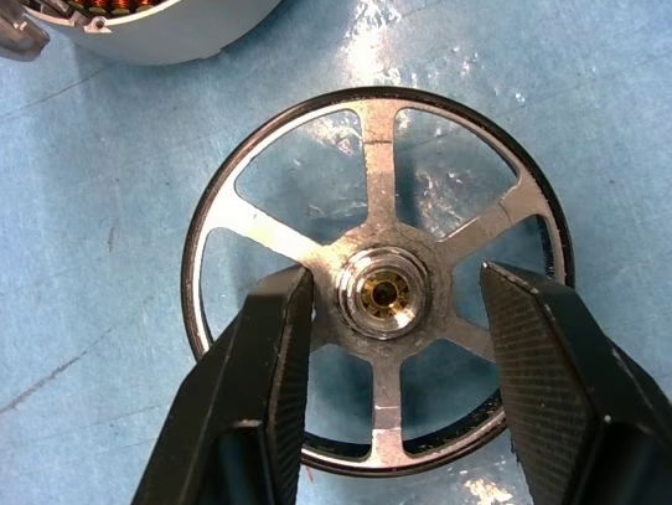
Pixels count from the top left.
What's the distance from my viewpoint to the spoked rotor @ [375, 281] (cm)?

11 cm

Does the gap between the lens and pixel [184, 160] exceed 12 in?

no

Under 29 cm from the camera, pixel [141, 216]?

yes

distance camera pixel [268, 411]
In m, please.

0.06 m

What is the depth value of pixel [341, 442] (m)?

0.12 m

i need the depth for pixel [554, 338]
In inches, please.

3 in

